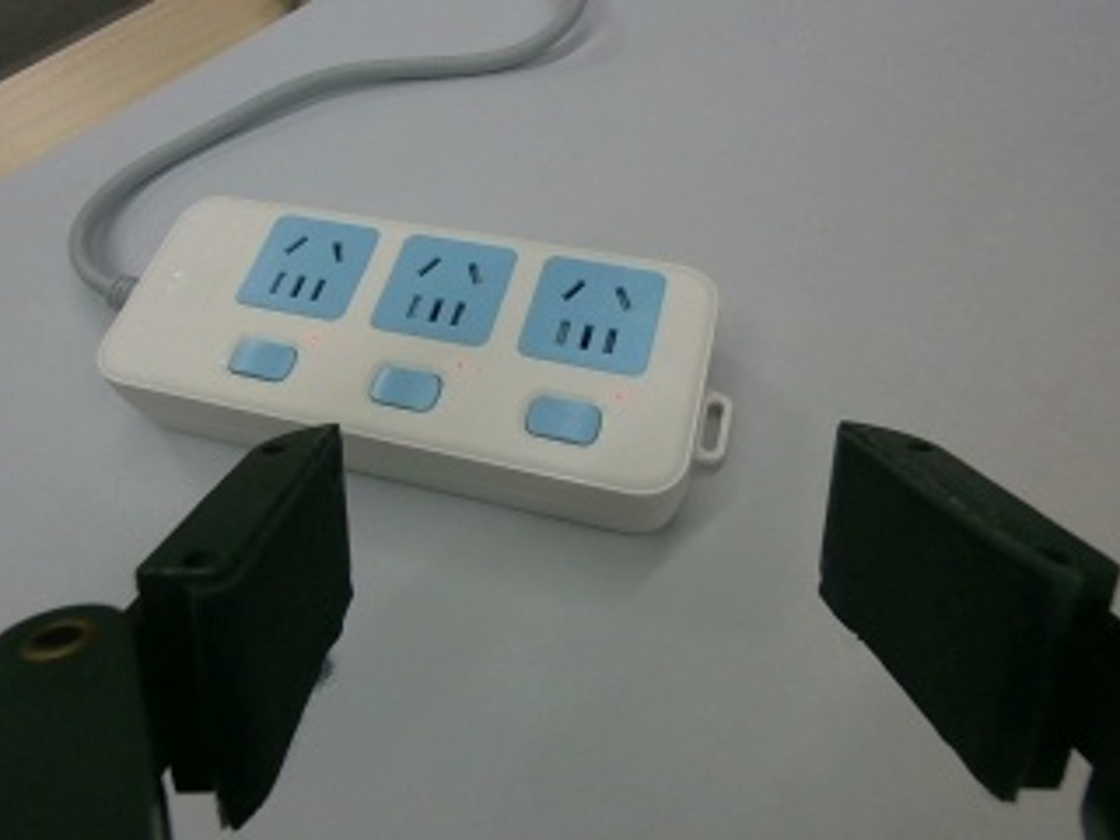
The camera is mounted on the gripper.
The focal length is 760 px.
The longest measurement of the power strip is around 17.7 centimetres.
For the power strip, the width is 7.1 centimetres.
